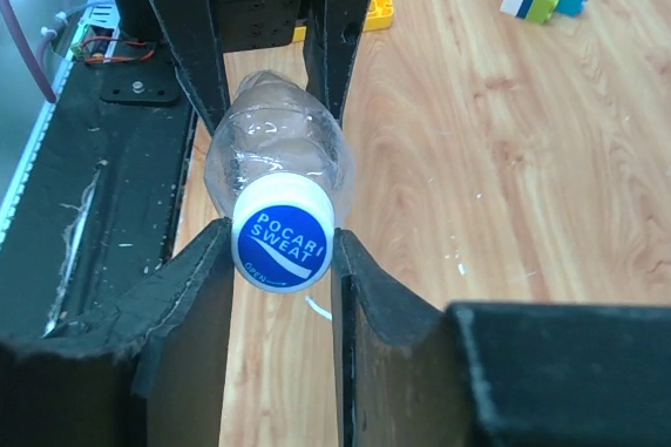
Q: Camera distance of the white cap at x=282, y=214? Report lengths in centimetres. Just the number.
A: 13.4
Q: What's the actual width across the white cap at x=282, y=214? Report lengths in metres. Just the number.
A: 0.027
